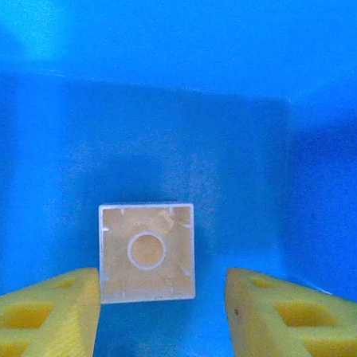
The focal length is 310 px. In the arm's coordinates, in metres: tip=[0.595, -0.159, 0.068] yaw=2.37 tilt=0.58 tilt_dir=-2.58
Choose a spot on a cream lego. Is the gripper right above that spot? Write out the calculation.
Cream lego: pixel (146, 252)
Spot straight below the gripper: (155, 274)
Error right in the picture ~ -0.003 m
Error up in the picture ~ 0.007 m
Picture right, in the arm's axes = (cos(yaw), sin(yaw)) = (cos(2.37), sin(2.37)) = (-0.717, 0.697)
Picture up, in the arm's axes = (-sin(yaw), cos(yaw)) = (-0.697, -0.717)
Move = error right * picture right + error up * picture up = -0.003 * (-0.717, 0.697) + 0.007 * (-0.697, -0.717) = (-0.003, -0.007) m
Target = tip + move = (0.595, -0.159) + (-0.003, -0.007) = (0.592, -0.166) m
Length of the move = sqrt((-0.003)**2 + (-0.007)**2) = 0.008 m
Lined up (within 0.02 m)? 0.008 < 0.02, so yes
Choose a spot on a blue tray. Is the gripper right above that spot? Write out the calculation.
Blue tray: pixel (149, 39)
Spot straight below the gripper: (155, 274)
Error right in the picture ~ -0.003 m
Error up in the picture ~ 0.075 m
Picture right, in the arm's axes = (cos(yaw), sin(yaw)) = (cos(2.37), sin(2.37)) = (-0.717, 0.697)
Picture up, in the arm's axes = (-sin(yaw), cos(yaw)) = (-0.697, -0.717)
Move = error right * picture right + error up * picture up = -0.003 * (-0.717, 0.697) + 0.075 * (-0.697, -0.717) = (-0.050, -0.056) m
Target = tip + move = (0.595, -0.159) + (-0.050, -0.056) = (0.545, -0.215) m
Length of the move = sqrt((-0.050)**2 + (-0.056)**2) = 0.075 m
Lined up (within 0.02 m)? 0.075 >= 0.02, so no
